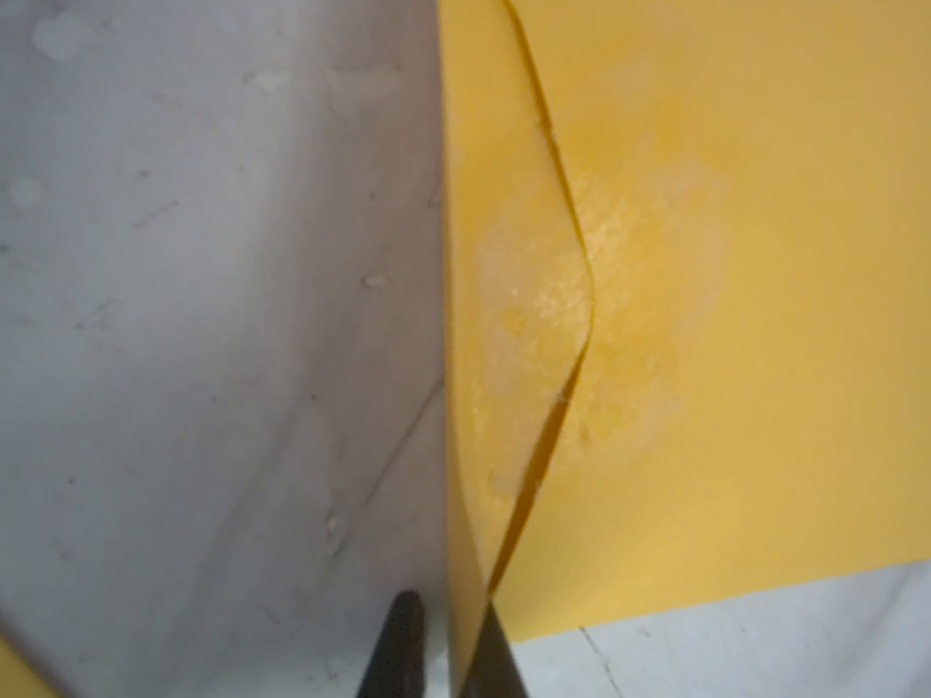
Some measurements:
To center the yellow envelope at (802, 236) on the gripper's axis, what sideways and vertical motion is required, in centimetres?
5.9 cm right, 5.3 cm up
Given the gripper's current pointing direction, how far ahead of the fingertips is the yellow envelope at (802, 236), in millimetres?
28 mm
